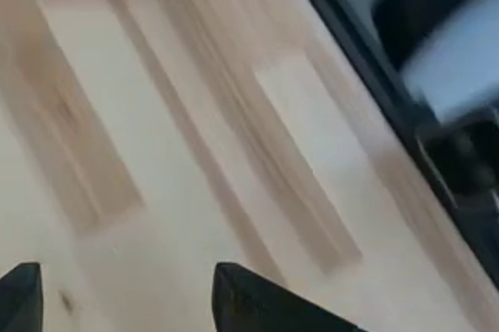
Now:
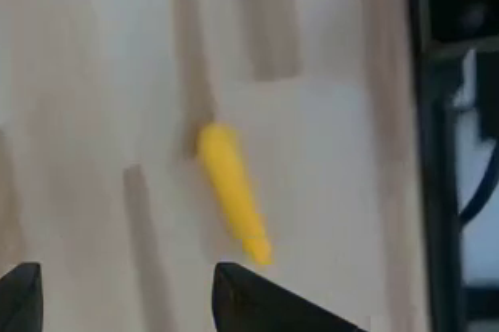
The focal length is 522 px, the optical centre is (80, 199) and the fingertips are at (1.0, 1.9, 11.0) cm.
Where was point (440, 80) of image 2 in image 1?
[483, 226]
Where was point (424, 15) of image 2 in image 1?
[441, 181]
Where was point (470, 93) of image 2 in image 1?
out of view
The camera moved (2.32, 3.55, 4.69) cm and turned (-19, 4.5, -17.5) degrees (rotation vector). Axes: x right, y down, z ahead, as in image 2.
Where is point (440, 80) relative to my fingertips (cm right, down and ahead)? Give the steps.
Match in image 1: (483, 226)
Lens distortion: small
Corrected for the turn = (483, 226) rotated by (19, -4.5, 17.5) degrees = (422, 166)
Parallax in y = 166 - 80 = 86 px
Pixels from centre = 166 - 199 = -33 px
Depth = (focal length * move down - pixels from centre * move ahead) / parallax = (522 * 3.55 - (-33) * 4.69) / 86 = (1853.1 - (-154.77)) / 86 = 2007.87 / 86 = 23.3 cm
Right of the camera: about 16.3 cm
Down from the camera: about -5.4 cm
Offset = (right, down, depth) - fingertips = (16.3, -5.4, 23.3) - (1.0, 1.9, 11.0) = (15.3, -7.3, 12.3) cm
Between the fingers? no
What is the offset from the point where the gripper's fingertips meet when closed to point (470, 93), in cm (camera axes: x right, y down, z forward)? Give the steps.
Match in image 1: out of view, so can't triangulate
Depth: about 21.8 cm
Right of the camera: about 16.6 cm
Down from the camera: about -4.5 cm
Offset = (right, down, depth) - fingertips = (16.6, -4.5, 21.8) - (1.0, 1.9, 11.0) = (15.6, -6.4, 10.8) cm
Between the fingers? no
